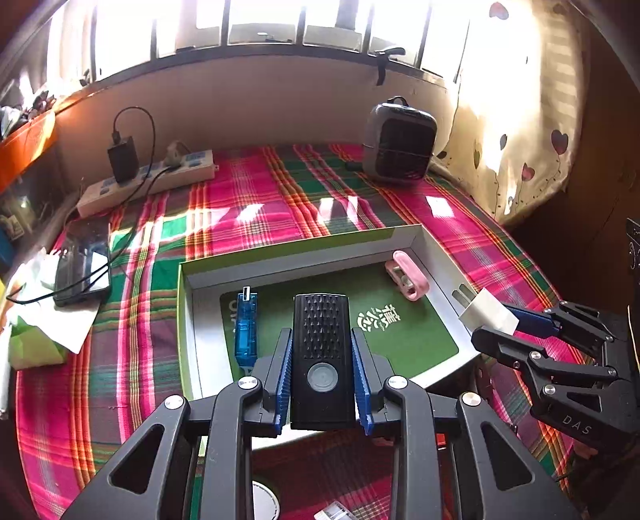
How far is point (x=453, y=99) from where the picture was taken? (in m) A rough figure will do. Digits only.
0.42

How far is point (x=218, y=404) from where the picture was taken? (in m) A rough figure will do. Digits only.
0.07

How far is point (x=201, y=316) from where the picture was taken? (in m) A rough figure will do. Digits only.
0.19

How far is point (x=147, y=302) from where the picture was taken? (in m) A rough figure will do. Digits only.
0.18

How far is point (x=411, y=191) from where the picture was taken? (in m) A rough figure will do. Digits only.
0.38

